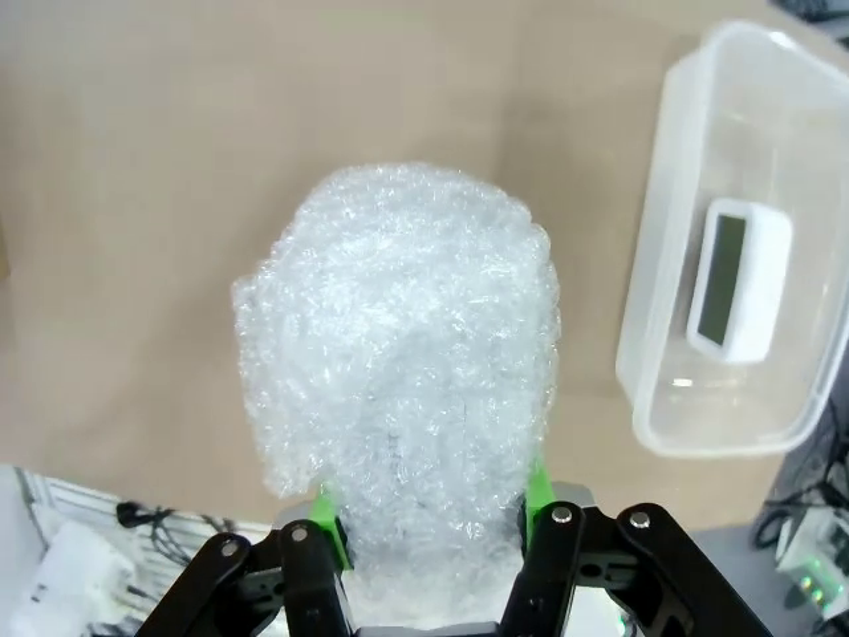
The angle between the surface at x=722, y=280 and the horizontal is 88°.
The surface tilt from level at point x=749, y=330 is 7°.
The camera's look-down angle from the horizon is 72°.
